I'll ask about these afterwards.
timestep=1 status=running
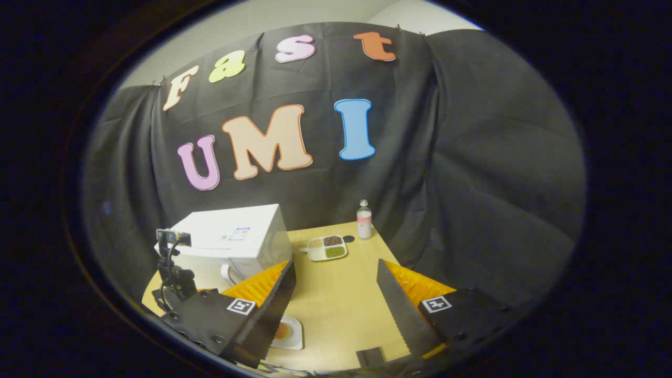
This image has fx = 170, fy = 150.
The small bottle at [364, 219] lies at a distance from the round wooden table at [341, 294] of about 13 inches.
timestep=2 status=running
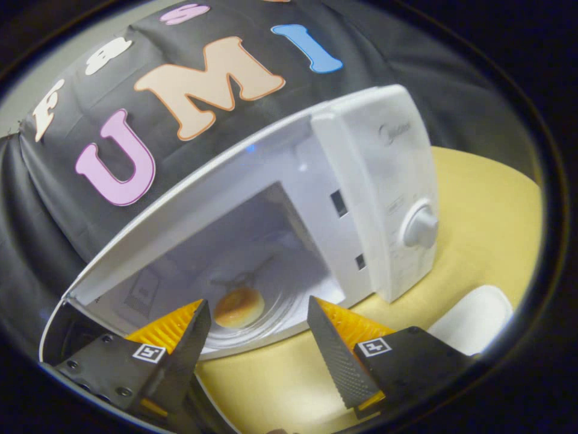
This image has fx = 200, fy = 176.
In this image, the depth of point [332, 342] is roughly 3 inches.
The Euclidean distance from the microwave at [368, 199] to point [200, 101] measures 20 inches.
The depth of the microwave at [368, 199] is 5 inches.
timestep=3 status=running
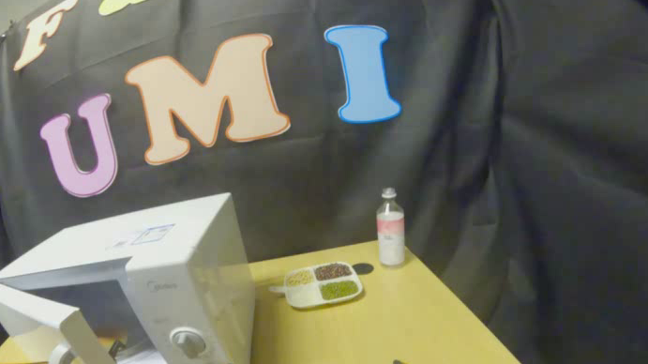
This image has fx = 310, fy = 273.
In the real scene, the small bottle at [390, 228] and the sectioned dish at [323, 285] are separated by 8 inches, point to point.
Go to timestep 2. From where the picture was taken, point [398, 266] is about 7 inches away.
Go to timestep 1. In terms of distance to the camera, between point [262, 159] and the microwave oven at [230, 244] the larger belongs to point [262, 159].
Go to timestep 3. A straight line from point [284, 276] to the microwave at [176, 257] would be 16 inches long.
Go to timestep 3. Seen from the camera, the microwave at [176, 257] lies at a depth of 11 inches.
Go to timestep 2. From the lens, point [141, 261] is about 5 inches away.
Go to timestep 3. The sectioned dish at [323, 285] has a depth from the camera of 23 inches.
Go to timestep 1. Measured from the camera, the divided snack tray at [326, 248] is 26 inches away.
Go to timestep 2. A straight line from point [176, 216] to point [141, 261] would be 2 inches long.
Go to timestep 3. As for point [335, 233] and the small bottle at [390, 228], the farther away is point [335, 233].
